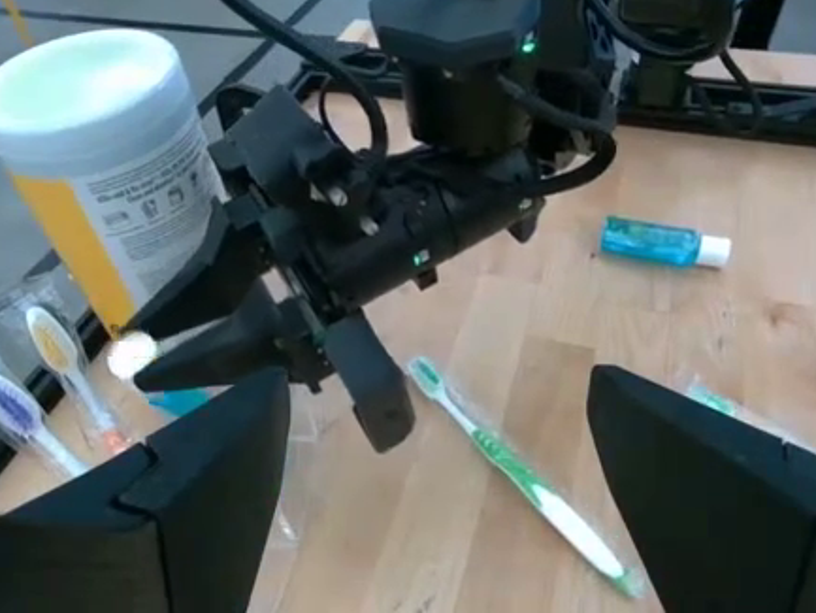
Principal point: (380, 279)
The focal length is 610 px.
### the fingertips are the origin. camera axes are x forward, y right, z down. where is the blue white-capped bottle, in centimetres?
(34.4, 20.9, -4.4)

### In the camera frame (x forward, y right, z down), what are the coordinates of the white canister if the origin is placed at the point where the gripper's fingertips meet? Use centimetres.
(17.9, -15.1, -10.1)

